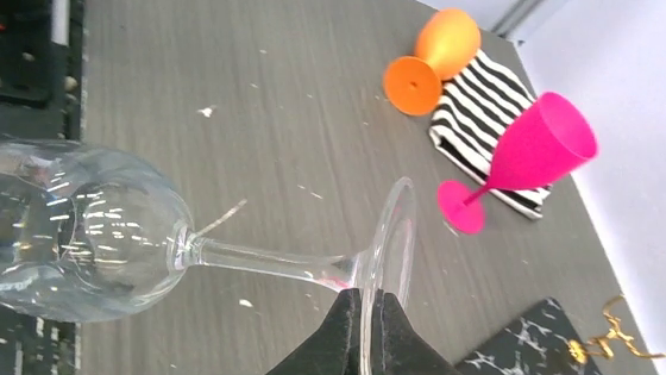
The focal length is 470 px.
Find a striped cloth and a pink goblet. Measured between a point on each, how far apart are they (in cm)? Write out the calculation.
Striped cloth: at (488, 95), depth ≈ 72.7 cm
Pink goblet: at (551, 139), depth ≈ 43.6 cm
Gap in the image plane ≈ 13.4 cm
Depth gap = 72.7 − 43.6 = 29.1 cm
Distance = √(gap in the image plane² + depth gap²) = √(13.4² + 29.1²) = 32.0 cm
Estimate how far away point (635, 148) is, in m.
0.722
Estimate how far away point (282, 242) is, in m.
0.418
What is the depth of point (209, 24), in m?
0.488
